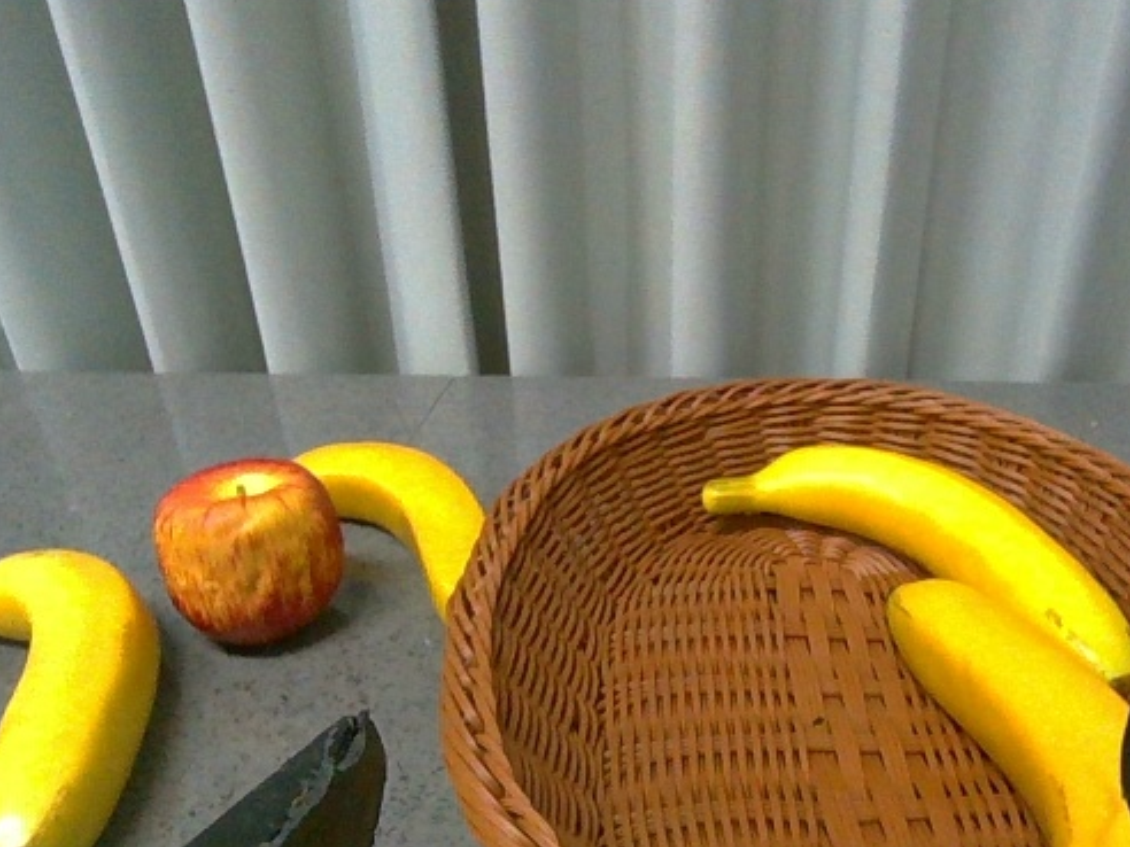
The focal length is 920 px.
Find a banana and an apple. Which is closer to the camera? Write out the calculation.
Banana: pixel (49, 779), depth ≈ 26.9 cm
Apple: pixel (249, 533), depth ≈ 34.7 cm
Depths: 26.9 < 34.7
Closer to the camera: banana
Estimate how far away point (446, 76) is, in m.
0.55
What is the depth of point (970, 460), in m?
0.41
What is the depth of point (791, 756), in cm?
30.3
